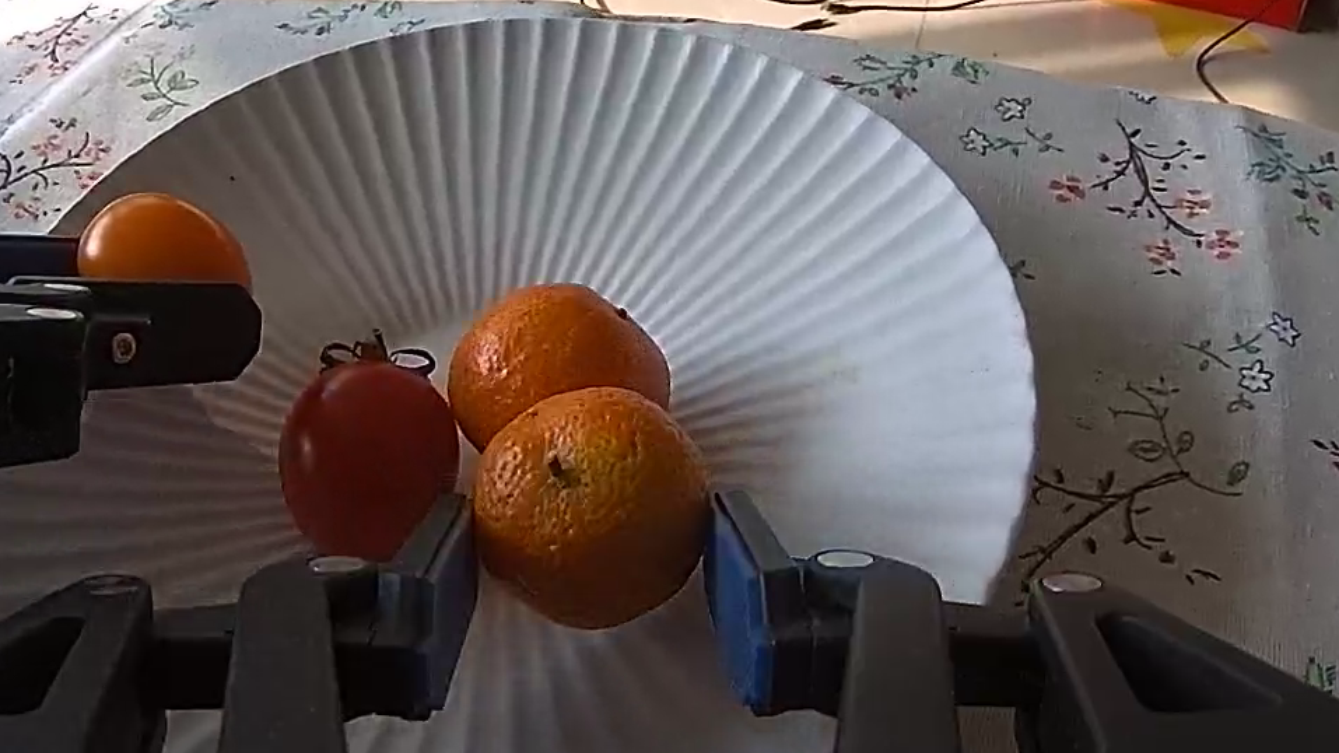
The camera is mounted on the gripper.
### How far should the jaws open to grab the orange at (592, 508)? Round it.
About 3cm.

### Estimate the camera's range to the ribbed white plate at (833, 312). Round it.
Estimated at 20cm.

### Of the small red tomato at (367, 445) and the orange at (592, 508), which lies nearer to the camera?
Pretty sure it's the orange.

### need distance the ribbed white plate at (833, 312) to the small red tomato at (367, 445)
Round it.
My estimate is 9cm.

